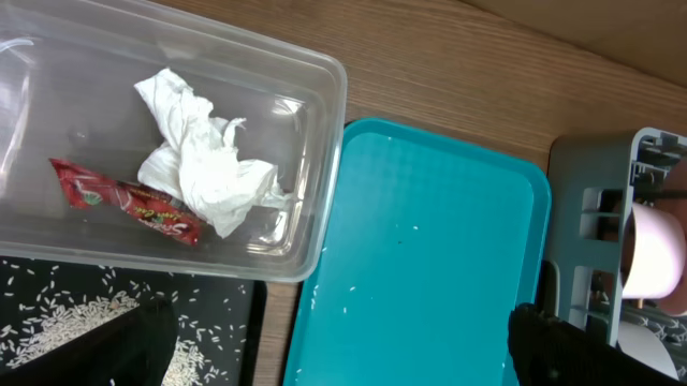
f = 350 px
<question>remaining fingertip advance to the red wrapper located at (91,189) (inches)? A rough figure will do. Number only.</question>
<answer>8</answer>
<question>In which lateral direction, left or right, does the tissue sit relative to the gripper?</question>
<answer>left</answer>
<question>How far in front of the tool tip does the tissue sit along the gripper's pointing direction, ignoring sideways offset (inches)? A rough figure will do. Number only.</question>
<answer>8</answer>
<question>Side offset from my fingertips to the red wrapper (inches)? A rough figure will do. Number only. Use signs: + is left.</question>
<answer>9</answer>
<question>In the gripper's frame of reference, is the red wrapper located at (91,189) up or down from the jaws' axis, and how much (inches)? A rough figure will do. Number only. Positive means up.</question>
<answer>-2</answer>
